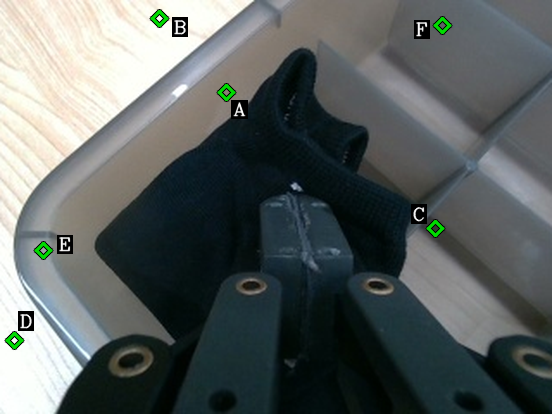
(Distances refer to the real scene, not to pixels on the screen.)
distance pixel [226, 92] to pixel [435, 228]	4.8 in
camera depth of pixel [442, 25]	6.8 in
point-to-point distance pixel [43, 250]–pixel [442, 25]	7.2 in
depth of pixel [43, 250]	3.7 in
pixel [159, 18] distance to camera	8.3 in
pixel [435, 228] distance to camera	7.1 in
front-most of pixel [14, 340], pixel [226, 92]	pixel [226, 92]
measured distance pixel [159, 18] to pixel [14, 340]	7.2 in
